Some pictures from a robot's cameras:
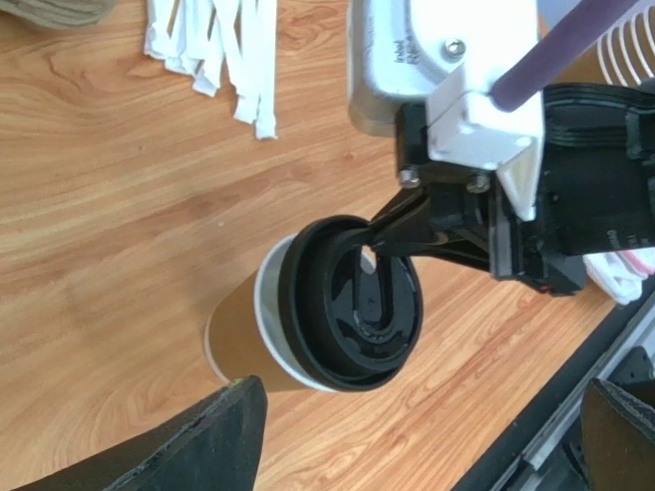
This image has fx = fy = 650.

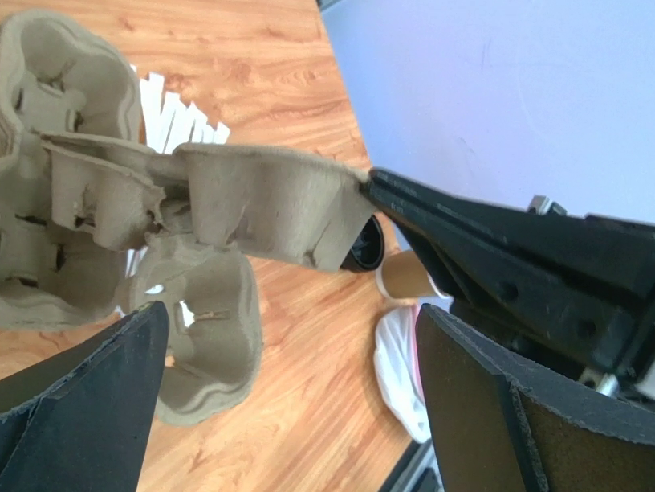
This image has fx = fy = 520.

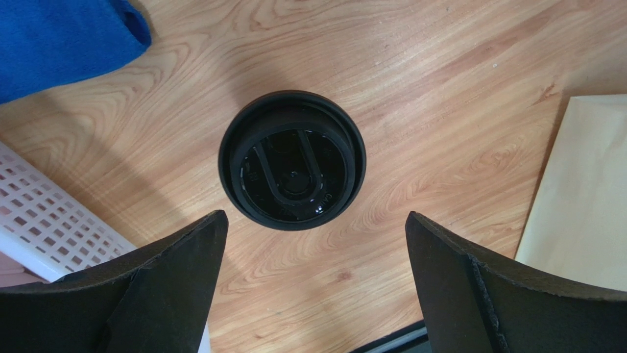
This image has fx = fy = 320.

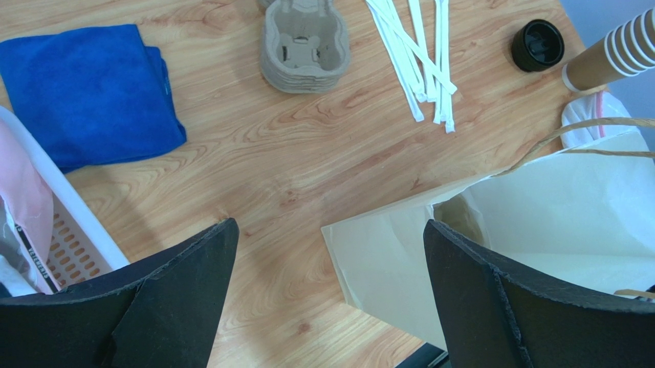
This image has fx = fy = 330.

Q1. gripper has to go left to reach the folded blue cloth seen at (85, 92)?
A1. Yes.

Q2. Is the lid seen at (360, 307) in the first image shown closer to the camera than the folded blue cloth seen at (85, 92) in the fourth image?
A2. Yes.

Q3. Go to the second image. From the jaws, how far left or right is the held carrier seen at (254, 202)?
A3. Left 0.019 meters.

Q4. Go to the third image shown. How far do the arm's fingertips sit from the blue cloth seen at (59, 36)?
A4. 0.208 meters.

